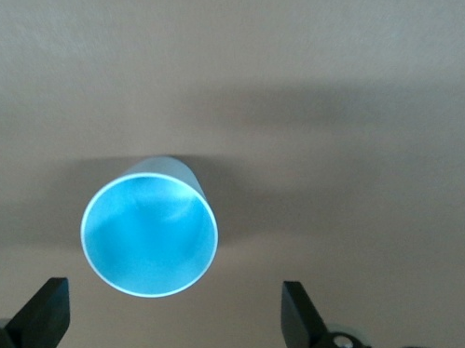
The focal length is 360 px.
The brighter blue cup at (x=149, y=230), left of the hand or right of it?
left

Checking: how far is the brighter blue cup at (x=149, y=230) from my camera right now, in cm? A rough figure will do.
~28 cm

